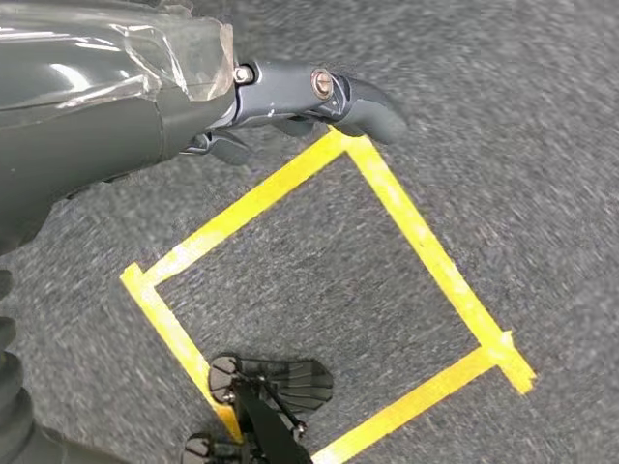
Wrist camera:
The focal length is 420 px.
How far away from the viewer does the point at (x=31, y=325) sit? (Unit: inches) Roughly is fine. Say it as you would aloud.
Answer: Twenty inches.
How far into the scene is the yellow tape square at (x=429, y=252), counting from the camera? (Unit: inches) Roughly is fine. Say it as you would aloud.
Answer: Eighteen inches.
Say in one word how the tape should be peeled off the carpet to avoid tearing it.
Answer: Slowly
How far away from the viewer does the point at (x=544, y=178) sit? (Unit: inches) Roughly is fine. Say it as you would aloud.
Answer: Eighteen inches.
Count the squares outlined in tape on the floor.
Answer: There is one square outlined in tape.
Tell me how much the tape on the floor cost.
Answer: I can't tell the tape's cost from a photo.
What's the depth to the point at (x=142, y=267)? (Unit: inches) Roughly is fine. Say it as you would aloud.
Answer: Nineteen inches.
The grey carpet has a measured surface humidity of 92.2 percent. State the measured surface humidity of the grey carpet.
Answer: The grey carpet's measured surface humidity is 92.2 percent.
